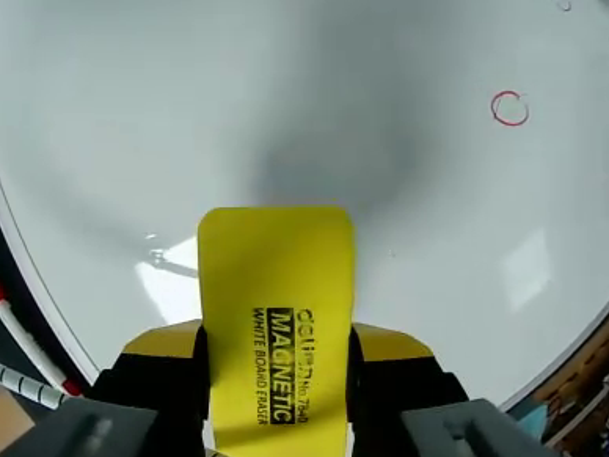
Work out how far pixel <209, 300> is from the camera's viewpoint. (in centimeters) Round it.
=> 9 cm
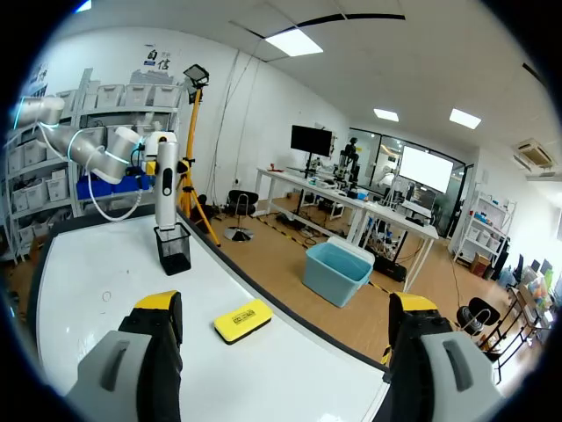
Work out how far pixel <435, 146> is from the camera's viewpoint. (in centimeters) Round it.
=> 370 cm
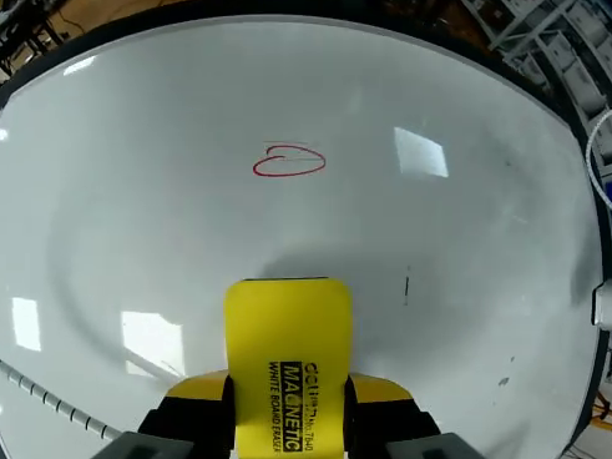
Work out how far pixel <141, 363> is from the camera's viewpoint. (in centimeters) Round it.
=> 12 cm
